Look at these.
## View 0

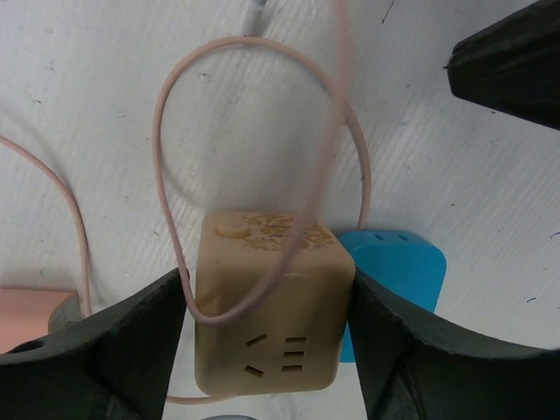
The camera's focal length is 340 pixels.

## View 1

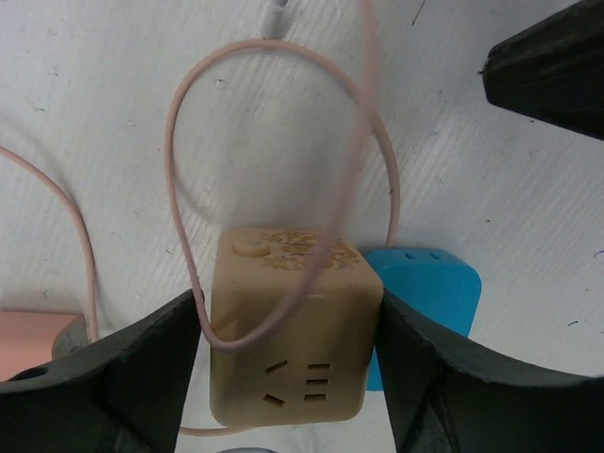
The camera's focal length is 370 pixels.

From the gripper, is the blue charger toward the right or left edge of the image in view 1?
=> right
